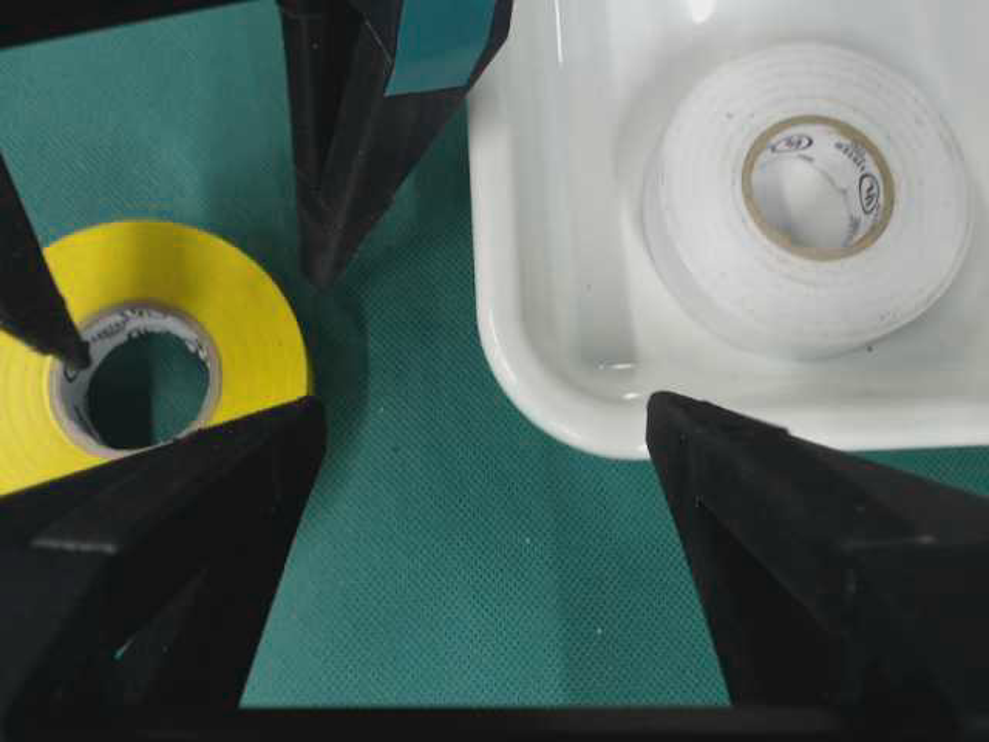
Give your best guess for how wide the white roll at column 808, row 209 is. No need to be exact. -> Probably around 8 cm.
